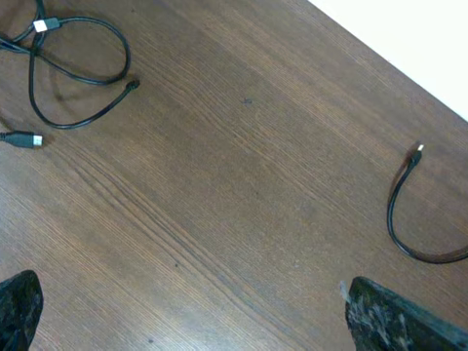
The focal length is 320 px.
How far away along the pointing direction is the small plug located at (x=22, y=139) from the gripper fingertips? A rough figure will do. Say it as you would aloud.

Thirty-one centimetres

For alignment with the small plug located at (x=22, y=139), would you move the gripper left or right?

Left

